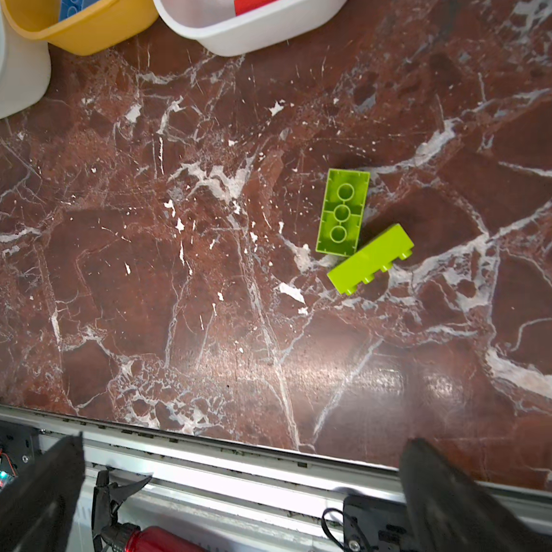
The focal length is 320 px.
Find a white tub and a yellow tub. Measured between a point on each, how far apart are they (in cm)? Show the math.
White tub: pixel (193, 3), depth ≈ 28.9 cm
Yellow tub: pixel (120, 15), depth ≈ 29.1 cm
Offset in the image plane ≈ 6.7 cm
Depth offset = 29.1 − 28.9 = 0.2 cm
Straight-line distance = √(offset in the image plane² + depth offset²) = √(6.7² + 0.2²) = 6.7 cm
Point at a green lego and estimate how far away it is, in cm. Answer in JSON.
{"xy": [391, 246], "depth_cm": 24.3}
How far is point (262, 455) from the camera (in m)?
0.340
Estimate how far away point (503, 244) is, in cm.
24.4
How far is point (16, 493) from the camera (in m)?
0.070
